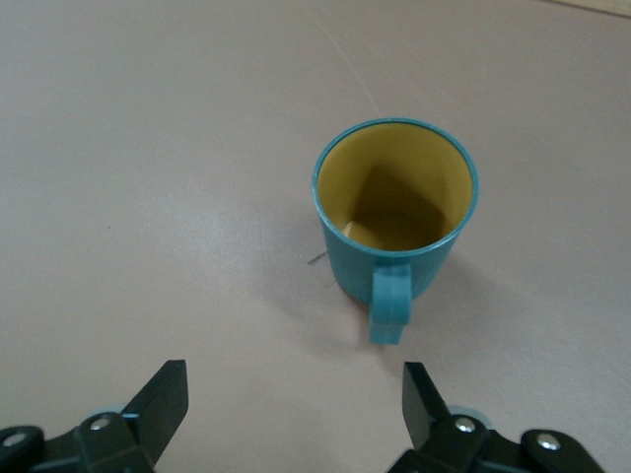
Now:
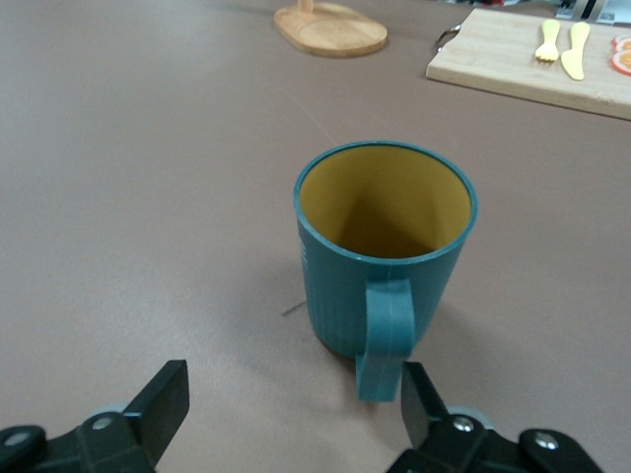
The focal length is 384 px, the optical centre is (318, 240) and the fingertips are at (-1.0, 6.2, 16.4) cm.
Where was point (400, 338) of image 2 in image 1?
[399, 313]
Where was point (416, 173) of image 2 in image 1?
[426, 147]
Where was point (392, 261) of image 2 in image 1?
[395, 254]
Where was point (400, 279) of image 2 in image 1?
[403, 264]
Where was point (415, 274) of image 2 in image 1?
[416, 259]
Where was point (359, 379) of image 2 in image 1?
[370, 327]
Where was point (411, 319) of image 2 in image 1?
[409, 296]
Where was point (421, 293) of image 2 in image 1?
[422, 268]
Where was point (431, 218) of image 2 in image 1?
[440, 184]
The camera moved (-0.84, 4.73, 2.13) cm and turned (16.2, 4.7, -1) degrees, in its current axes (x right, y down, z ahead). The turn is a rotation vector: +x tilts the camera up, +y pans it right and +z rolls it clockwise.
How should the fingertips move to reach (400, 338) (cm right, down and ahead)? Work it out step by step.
Same point in image 1: (399, 313)
Lens distortion: small
Corrected for the turn = (399, 313) rotated by (-16.2, -4.7, 1) degrees = (370, 435)
Disparity in y = 435 − 338 = 97 px
Pixels from centre = 435 − 240 = 195 px
Depth = (focal length × move down − pixels from centre × move ahead) / disparity = (384 × 4.73 − 195 × 2.13) / 97 = (1816.32 − 415.35) / 97 = 1400.97 / 97 = 14.4 cm
Right of the camera = (x − centre x) × depth / focal length = (400 − 318) × 14.4 / 384 = 3.1 cm
Down from the camera = (y − centre y) × depth / focal length = (338 − 240) × 14.4 / 384 = 3.7 cm
Offset = (right, down, depth) − fingertips = (3.1, 3.7, 14.4) − (-1.0, 6.2, 16.4) = (4.1, -2.5, -2.0) cm
Would closing now pinch that exact spot? no
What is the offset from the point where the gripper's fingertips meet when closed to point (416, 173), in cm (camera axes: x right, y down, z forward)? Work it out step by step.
Same point in image 1: (426, 147)
Lens distortion: small
Corrected for the turn = (426, 147) rotated by (-16.2, -4.7, 1) degrees = (391, 260)
Disparity in y = 260 − 173 = 87 px
Pixels from centre = 260 − 240 = 20 px
Depth = (focal length × move down − pixels from centre × move ahead) / disparity = (384 × 4.73 − 20 × 2.13) / 87 = (1816.32 − 42.6) / 87 = 1773.72 / 87 = 20.4 cm
Right of the camera = (x − centre x) × depth / focal length = (416 − 318) × 20.4 / 384 = 5.2 cm
Down from the camera = (y − centre y) × depth / focal length = (173 − 240) × 20.4 / 384 = -3.6 cm
Offset = (right, down, depth) − fingertips = (5.2, -3.6, 20.4) − (-1.0, 6.2, 16.4) = (6.2, -9.8, 4.0) cm
Would closing now pinch that exact spot? no
